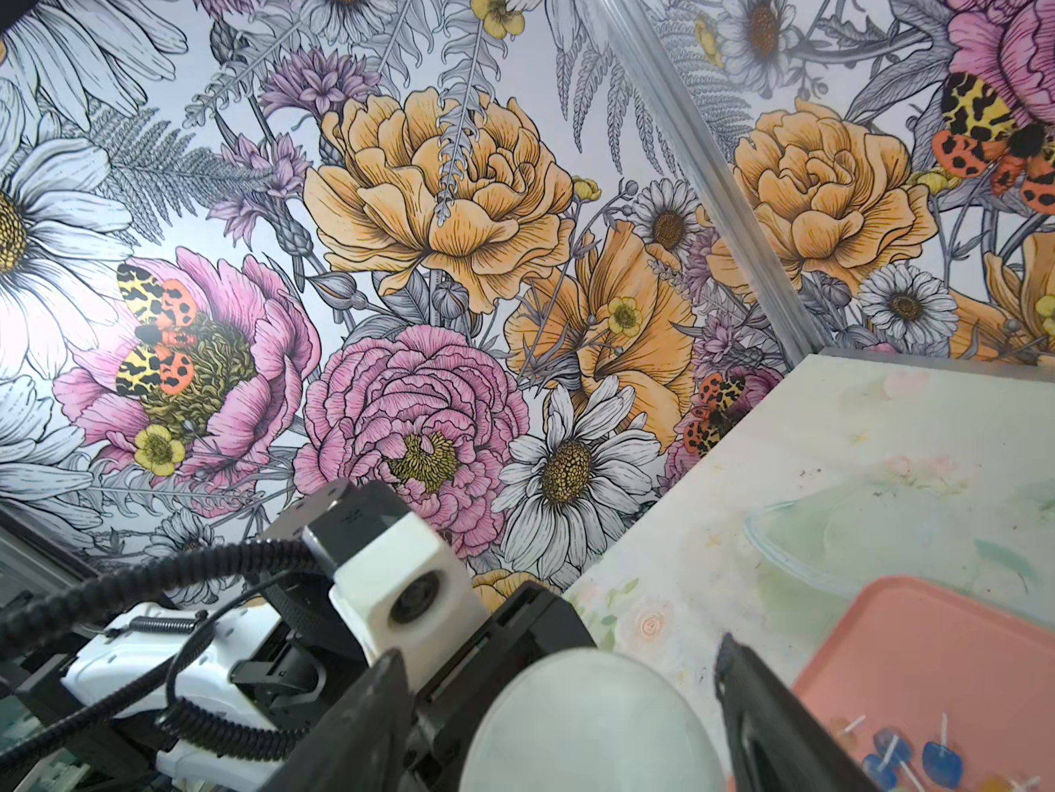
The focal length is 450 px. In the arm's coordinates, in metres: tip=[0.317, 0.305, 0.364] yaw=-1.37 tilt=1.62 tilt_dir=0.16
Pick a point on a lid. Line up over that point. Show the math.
Lid: pixel (589, 719)
Going straight down, the gripper lands: below the picture
Gap right in the picture ≈ -0.004 m
Gap up in the picture ≈ -0.002 m
Picture right, in the arm's axes = (cos(yaw), sin(yaw)) = (cos(-1.37), sin(-1.37)) = (0.199, -0.980)
Picture up, in the arm's axes = (-sin(yaw), cos(yaw)) = (0.980, 0.199)
Move = gap right * picture right + gap up * picture up = -0.004 * (0.199, -0.980) + (-0.002) * (0.980, 0.199) = (-0.003, 0.004) m
Target = tip + move = (0.317, 0.305) + (-0.003, 0.004) = (0.314, 0.309) m
Length of the move = sqrt((-0.003)^2 + 0.004^2) = 0.005 m
Lined up to begin with (within 0.02 m)? 0.005 < 0.02, so yes
